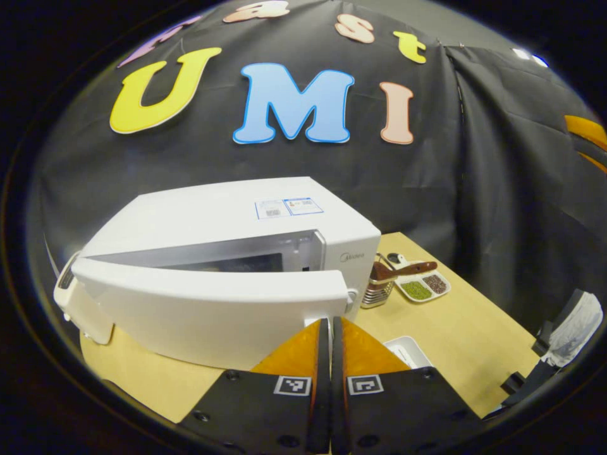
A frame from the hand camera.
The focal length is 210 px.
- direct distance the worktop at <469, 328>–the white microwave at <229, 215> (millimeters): 591
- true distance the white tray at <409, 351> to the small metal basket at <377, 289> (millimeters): 172
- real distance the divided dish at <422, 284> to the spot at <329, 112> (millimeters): 641
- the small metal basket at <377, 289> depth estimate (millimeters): 389
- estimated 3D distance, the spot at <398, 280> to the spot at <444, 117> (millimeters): 825
